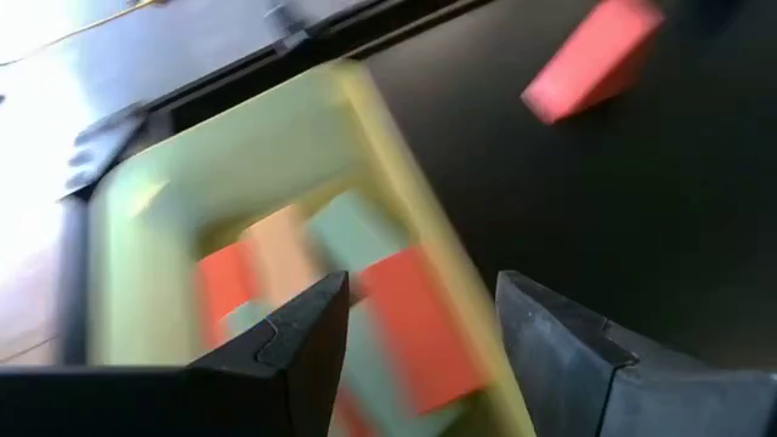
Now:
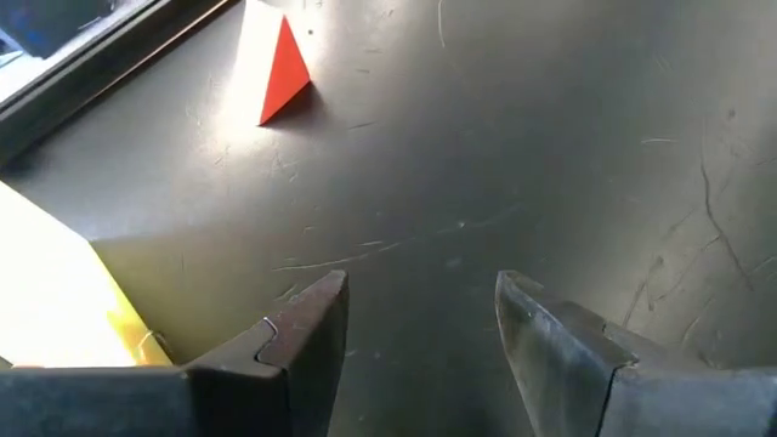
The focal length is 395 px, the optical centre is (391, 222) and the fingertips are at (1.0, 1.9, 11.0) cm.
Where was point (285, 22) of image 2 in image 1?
[649, 34]
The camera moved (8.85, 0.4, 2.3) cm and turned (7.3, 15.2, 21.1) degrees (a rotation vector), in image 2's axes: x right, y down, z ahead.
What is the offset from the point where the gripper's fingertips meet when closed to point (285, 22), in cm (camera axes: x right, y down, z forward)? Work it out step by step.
Same point in image 1: (649, 34)
Lens distortion: small
Without the rotation = (649, 34) rotated by (-7.3, -15.2, -21.1) degrees = (451, 57)
Parallax in x = 451 - 285 = 166 px
Pixels from centre = 451 - 391 = 60 px
Depth = (focal length * move right - pixels from centre * move ahead) / parallax = (395 * 8.85 - 60 * 2.3) / 166 = (3495.75 - 138) / 166 = 3357.75 / 166 = 20.2 cm
Right of the camera = (x - centre x) * depth / focal length = (285 - 391) * 20.2 / 395 = -5.4 cm
Down from the camera = (y - centre y) * depth / focal length = (22 - 222) * 20.2 / 395 = -10.2 cm
Offset = (right, down, depth) - fingertips = (-5.4, -10.2, 20.2) - (1.0, 1.9, 11.0) = (-6.4, -12.1, 9.2) cm
Is that point where the fingertips would close? no
